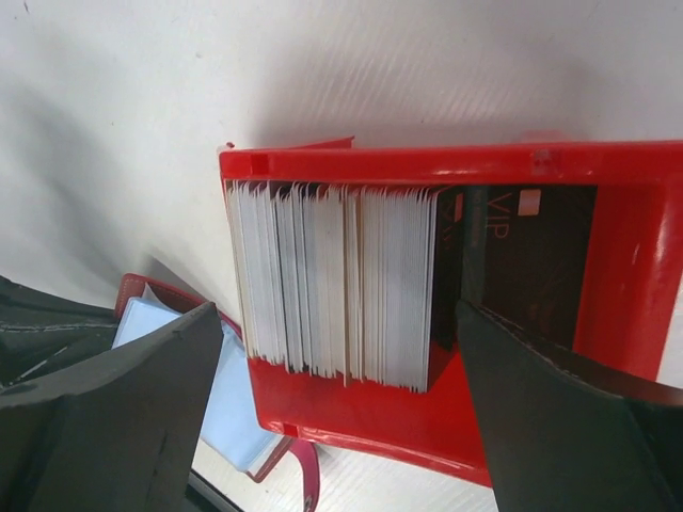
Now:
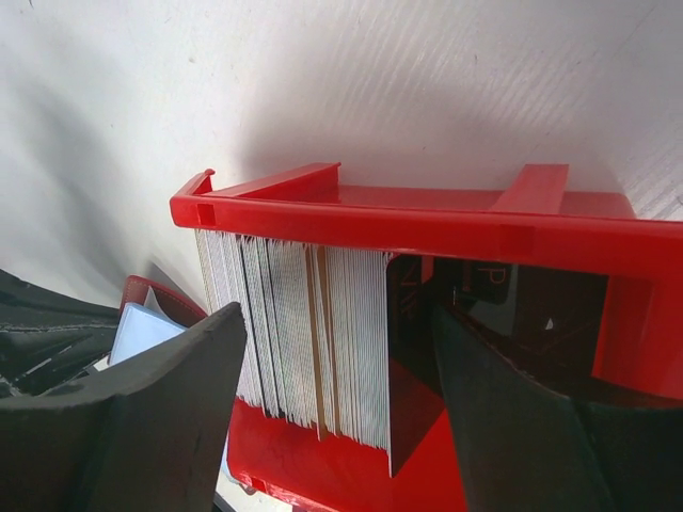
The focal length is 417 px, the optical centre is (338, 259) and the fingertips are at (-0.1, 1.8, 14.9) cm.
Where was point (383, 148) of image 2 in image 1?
[386, 123]
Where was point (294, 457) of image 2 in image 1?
[315, 407]
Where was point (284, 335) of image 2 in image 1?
[314, 288]
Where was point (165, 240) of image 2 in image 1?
[167, 232]
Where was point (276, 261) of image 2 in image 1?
[312, 212]
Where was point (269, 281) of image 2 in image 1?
[302, 230]
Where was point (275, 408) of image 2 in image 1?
[300, 362]
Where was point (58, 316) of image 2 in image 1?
[53, 316]
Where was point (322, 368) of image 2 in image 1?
[352, 315]
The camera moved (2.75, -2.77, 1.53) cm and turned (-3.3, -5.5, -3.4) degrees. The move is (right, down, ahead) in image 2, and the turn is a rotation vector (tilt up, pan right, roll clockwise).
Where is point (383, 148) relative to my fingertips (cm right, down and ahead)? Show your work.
Same point in image 1: (386, 123)
Lens distortion: small
With the camera's turn undone = (386, 123) rotated by (3.3, 5.5, 3.4) degrees = (438, 98)
Parallax in x = 438 - 383 = 55 px
Pixels from centre = 438 - 338 = 100 px
Depth = (focal length * move right - pixels from centre * move ahead) / parallax = (417 * 2.75 - 100 * 1.53) / 55 = (1146.75 - 153) / 55 = 993.75 / 55 = 18.1 cm
Right of the camera = (x - centre x) * depth / focal length = (383 - 338) * 18.1 / 417 = 2.0 cm
Down from the camera = (y - centre y) * depth / focal length = (148 - 259) * 18.1 / 417 = -4.8 cm
Offset = (right, down, depth) - fingertips = (2.0, -4.8, 18.1) - (-0.1, 1.8, 14.9) = (2.1, -6.6, 3.2) cm
Would closing now pinch that exact spot? no
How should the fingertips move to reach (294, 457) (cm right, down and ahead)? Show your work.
Same point in image 1: (315, 407)
Lens distortion: small
With the camera's turn undone = (315, 407) rotated by (3.3, 5.5, 3.4) degrees = (347, 380)
Parallax in y = 380 - 457 = -77 px
Pixels from centre = 380 - 259 = 121 px
Depth = (focal length * move down - pixels from centre * move ahead) / parallax = (417 * (-2.77) - 121 * 1.53) / (-77) = (-1155.09 - 185.13) / (-77) = -1340.22 / (-77) = 17.4 cm
Right of the camera = (x - centre x) * depth / focal length = (294 - 338) * 17.4 / 417 = -1.8 cm
Down from the camera = (y - centre y) * depth / focal length = (457 - 259) * 17.4 / 417 = 8.3 cm
Offset = (right, down, depth) - fingertips = (-1.8, 8.3, 17.4) - (-0.1, 1.8, 14.9) = (-1.7, 6.5, 2.5) cm
Would closing now pinch that exact spot? no
